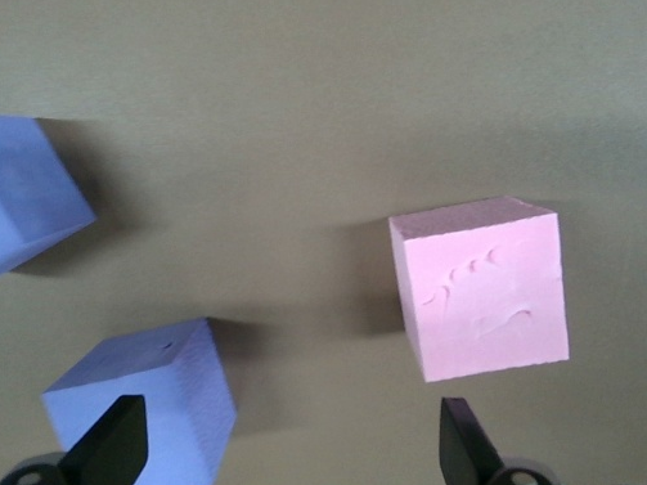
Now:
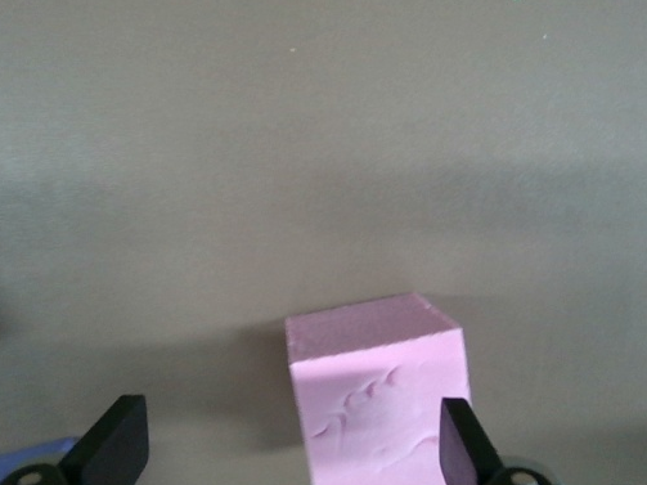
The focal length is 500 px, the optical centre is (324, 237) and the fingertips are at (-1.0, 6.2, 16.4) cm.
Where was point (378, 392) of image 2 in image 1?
[479, 268]
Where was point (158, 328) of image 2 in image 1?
[277, 224]
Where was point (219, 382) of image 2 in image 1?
[328, 273]
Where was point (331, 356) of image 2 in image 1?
[438, 235]
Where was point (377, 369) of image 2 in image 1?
[479, 247]
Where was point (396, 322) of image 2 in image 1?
[493, 213]
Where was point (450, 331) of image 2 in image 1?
[547, 215]
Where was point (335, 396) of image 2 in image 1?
[441, 270]
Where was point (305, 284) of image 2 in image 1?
[406, 188]
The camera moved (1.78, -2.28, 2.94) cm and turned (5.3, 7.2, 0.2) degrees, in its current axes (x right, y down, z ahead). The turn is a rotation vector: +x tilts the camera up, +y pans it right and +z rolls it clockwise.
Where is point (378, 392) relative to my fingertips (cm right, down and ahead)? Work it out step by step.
Same point in image 1: (479, 268)
Lens distortion: small
With the camera's turn undone = (479, 268) rotated by (-5.3, -7.2, -0.2) degrees = (414, 313)
Parallax in y = 313 - 392 = -79 px
Pixels from centre = 313 - 237 = 76 px
Depth = (focal length * move down - pixels from centre * move ahead) / parallax = (500 * (-2.28) - 76 * 2.94) / (-79) = (-1140 - 223.44) / (-79) = -1363.44 / (-79) = 17.3 cm
Right of the camera = (x - centre x) * depth / focal length = (378 - 324) * 17.3 / 500 = 1.9 cm
Down from the camera = (y - centre y) * depth / focal length = (392 - 237) * 17.3 / 500 = 5.4 cm
Offset = (right, down, depth) - fingertips = (1.9, 5.4, 17.3) - (-1.0, 6.2, 16.4) = (2.9, -0.8, 0.9) cm
Between the fingers? maybe
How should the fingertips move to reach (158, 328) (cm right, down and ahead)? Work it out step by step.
Same point in image 1: (277, 224)
Lens distortion: small
With the camera's turn undone = (277, 224) rotated by (-5.3, -7.2, -0.2) degrees = (212, 271)
Parallax in y = 271 - 328 = -57 px
Pixels from centre = 271 - 237 = 34 px
Depth = (focal length * move down - pixels from centre * move ahead) / parallax = (500 * (-2.28) - 34 * 2.94) / (-57) = (-1140 - 99.96) / (-57) = -1239.96 / (-57) = 21.8 cm
Right of the camera = (x - centre x) * depth / focal length = (158 - 324) * 21.8 / 500 = -7.2 cm
Down from the camera = (y - centre y) * depth / focal length = (328 - 237) * 21.8 / 500 = 4.0 cm
Offset = (right, down, depth) - fingertips = (-7.2, 4.0, 21.8) - (-1.0, 6.2, 16.4) = (-6.2, -2.2, 5.4) cm
Between the fingers? no
